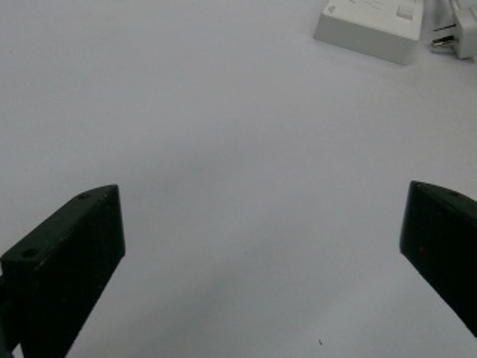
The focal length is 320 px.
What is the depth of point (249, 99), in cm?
24.0
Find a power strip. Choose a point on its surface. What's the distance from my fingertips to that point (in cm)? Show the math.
Where the fingertips would meet: pixel (255, 200), depth ~ 11.4 cm
Power strip: pixel (371, 26), depth ~ 27.9 cm
Forward = object depth - fingertip depth = 27.9 - 11.4 = 16.5 cm
Right of the fingertips ~ 11.5 cm
Down from the fingertips ~ -14.1 cm
Total distance = sqrt(forward**2 + right**2 + down**2) = sqrt(16.5**2 + 11.5**2 + (-14.1)**2) = 24.6 cm
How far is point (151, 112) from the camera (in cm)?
22.3
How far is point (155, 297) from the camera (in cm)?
14.6
